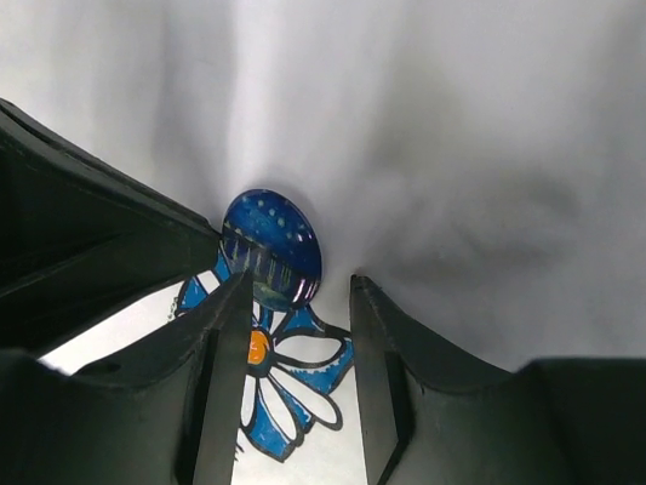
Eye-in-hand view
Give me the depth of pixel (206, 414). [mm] Somewhere near 85 millimetres.
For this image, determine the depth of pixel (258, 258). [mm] It's about 162 millimetres away.
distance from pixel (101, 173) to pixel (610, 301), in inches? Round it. The distance is about 5 inches.
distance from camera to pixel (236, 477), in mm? Close to 196 millimetres.
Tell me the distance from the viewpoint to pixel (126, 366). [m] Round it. The depth is 0.07 metres.
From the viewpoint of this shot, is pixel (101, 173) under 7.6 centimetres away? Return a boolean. false
